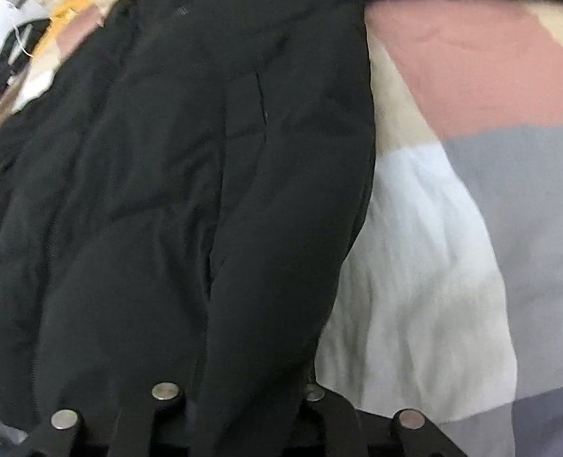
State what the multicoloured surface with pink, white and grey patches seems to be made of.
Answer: Fabric
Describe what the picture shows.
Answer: A black jacket lies on a bedspread-like cloth with pink, white, grey and beige patches, with the gripper's dark fingers at the bottom edge.
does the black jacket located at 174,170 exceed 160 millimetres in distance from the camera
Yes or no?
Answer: Yes.
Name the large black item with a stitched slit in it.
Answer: A jacket
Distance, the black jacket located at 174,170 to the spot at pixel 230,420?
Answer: 194 millimetres.
